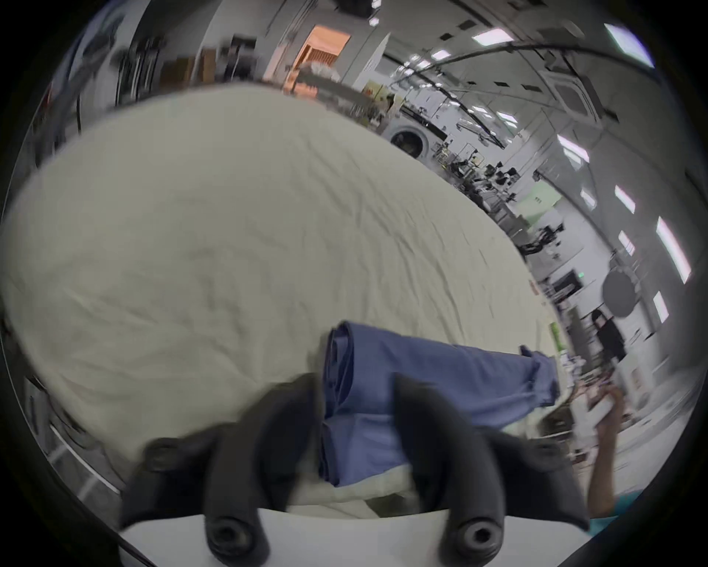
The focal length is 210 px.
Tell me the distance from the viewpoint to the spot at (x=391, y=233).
310 mm.
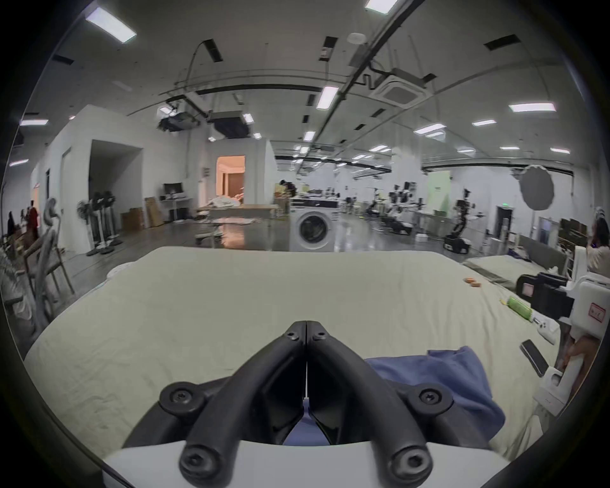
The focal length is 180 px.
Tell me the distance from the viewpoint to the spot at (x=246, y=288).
600 mm.
